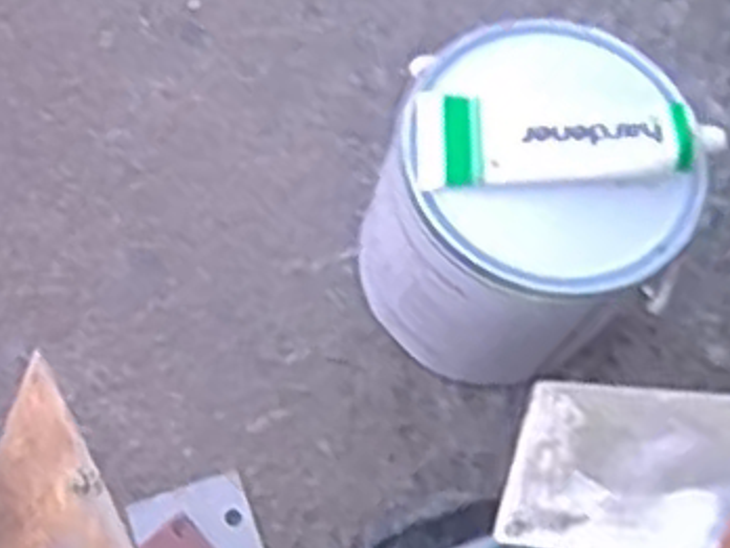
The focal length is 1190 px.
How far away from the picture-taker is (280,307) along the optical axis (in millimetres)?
743

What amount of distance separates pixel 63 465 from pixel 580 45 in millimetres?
396

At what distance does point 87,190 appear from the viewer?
763mm

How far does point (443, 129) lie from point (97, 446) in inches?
10.94

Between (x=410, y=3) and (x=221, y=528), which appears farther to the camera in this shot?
(x=410, y=3)

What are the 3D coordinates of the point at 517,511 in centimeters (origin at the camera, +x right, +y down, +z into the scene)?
(6.3, 10.0, 51.2)

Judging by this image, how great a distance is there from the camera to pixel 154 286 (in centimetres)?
74.4

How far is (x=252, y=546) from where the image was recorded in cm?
68.2

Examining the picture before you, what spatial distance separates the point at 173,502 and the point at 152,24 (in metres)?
0.34

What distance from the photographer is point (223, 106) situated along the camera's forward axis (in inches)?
31.43

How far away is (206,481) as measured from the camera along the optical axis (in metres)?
0.69

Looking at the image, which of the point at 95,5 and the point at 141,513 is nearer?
the point at 141,513

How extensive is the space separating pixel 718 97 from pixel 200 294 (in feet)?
1.25

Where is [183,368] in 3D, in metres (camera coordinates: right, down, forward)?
(-0.113, 0.058, 0.727)

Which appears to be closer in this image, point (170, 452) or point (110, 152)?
point (170, 452)

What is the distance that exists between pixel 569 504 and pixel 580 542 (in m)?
0.02

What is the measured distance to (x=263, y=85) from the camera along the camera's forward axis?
0.81m

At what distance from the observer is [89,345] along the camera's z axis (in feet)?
2.38

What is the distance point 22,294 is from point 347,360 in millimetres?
209

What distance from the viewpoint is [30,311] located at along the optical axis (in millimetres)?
730

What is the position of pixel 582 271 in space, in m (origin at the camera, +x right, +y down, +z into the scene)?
(0.106, -0.001, 0.607)
